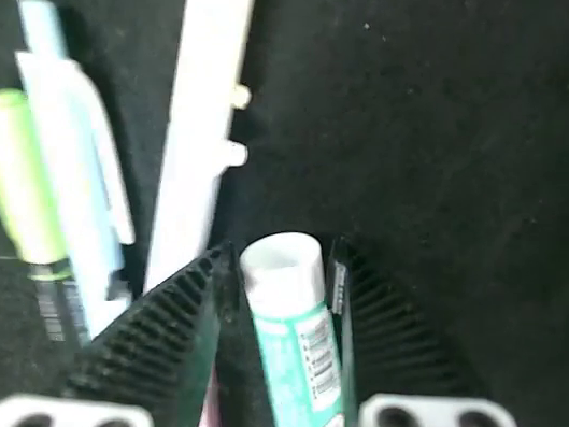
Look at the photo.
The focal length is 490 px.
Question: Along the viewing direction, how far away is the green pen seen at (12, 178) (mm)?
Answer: 110 mm

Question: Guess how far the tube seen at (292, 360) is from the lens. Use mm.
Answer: 125 mm

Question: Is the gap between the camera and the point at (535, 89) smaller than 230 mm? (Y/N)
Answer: Y

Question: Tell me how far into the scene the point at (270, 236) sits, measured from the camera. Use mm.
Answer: 124 mm

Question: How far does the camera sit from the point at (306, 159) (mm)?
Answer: 114 mm

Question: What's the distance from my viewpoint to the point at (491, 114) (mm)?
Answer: 107 mm

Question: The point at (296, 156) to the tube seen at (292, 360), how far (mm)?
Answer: 52 mm

